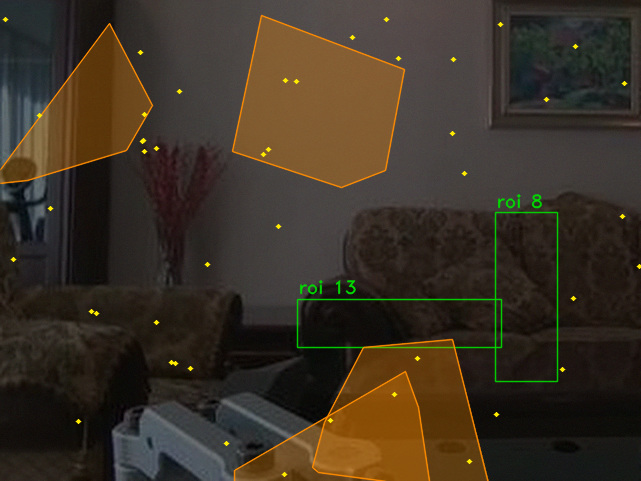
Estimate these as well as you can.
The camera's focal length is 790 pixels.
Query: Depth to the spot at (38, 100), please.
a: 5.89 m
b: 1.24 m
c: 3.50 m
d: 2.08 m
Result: c
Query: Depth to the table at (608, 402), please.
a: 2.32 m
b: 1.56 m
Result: b
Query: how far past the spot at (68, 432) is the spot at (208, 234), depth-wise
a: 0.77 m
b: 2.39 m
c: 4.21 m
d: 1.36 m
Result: b
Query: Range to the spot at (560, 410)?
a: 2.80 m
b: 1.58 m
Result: b
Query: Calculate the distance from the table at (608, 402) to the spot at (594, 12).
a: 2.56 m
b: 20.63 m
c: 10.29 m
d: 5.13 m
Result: a
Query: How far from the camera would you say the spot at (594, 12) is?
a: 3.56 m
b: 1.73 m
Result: a
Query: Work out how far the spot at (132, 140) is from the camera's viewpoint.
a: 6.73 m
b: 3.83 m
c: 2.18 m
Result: b
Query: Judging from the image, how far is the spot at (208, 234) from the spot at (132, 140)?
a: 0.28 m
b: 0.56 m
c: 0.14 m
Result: b
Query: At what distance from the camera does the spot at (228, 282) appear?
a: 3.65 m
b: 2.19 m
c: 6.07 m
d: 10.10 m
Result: a
